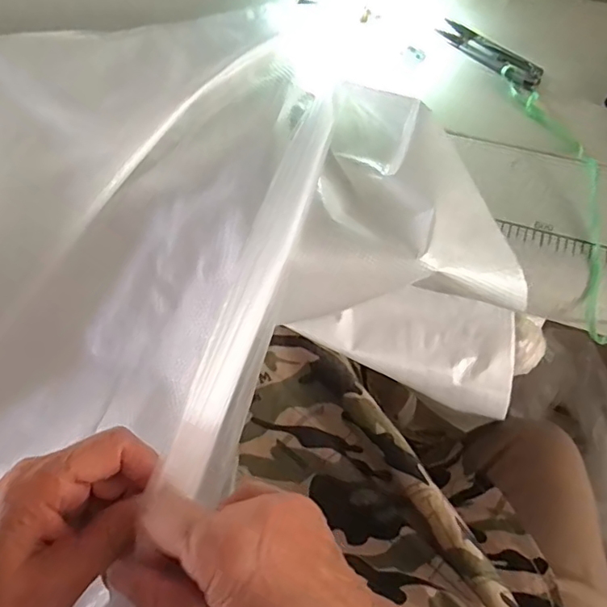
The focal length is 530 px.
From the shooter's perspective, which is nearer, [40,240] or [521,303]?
[521,303]

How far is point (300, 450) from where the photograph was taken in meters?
0.456

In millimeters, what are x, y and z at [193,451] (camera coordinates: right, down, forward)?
(-54, 72, 259)

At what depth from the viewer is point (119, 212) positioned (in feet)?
1.209

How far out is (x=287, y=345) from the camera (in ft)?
1.717

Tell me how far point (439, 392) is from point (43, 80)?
1.403ft

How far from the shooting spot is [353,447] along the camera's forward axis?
469 mm

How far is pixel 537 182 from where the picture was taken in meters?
0.361

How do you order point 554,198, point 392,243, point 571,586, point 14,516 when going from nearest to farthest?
point 14,516
point 392,243
point 554,198
point 571,586

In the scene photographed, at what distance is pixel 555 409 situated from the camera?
88.6 cm

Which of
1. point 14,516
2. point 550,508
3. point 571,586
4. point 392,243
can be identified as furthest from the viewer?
point 550,508

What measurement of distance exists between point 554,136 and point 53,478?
37.4 centimetres

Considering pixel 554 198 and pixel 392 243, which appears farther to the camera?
pixel 554 198

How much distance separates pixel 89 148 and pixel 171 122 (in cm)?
6.0

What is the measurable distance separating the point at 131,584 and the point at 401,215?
23.7 cm

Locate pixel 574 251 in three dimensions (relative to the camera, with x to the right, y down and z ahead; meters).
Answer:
(0.171, -0.033, 0.335)

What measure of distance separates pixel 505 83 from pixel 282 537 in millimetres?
358

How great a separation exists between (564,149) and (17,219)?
0.387m

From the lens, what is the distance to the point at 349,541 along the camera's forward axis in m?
0.407

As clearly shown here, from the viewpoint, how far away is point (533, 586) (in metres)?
0.399

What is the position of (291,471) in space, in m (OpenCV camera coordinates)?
(-0.010, 0.141, 0.445)

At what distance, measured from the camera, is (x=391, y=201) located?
1.068 ft

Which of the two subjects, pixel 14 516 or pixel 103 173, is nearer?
pixel 14 516
